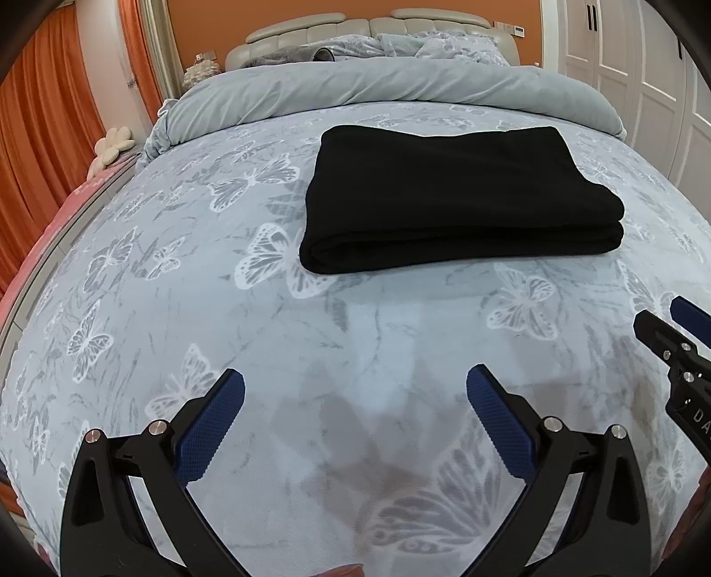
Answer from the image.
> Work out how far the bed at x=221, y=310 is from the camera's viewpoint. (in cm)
Approximately 20.5 centimetres.
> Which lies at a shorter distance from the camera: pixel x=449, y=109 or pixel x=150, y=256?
Pixel x=150, y=256, by the look of it.
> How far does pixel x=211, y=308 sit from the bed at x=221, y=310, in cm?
Close to 1.3 centimetres.
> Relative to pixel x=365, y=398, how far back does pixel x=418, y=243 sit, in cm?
Just about 4.3 centimetres.
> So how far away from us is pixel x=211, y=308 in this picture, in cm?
It's about 20.9 centimetres away.
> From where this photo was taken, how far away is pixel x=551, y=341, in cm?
Estimated at 14.9 centimetres.
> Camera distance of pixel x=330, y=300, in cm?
Looks like 19.8 centimetres.
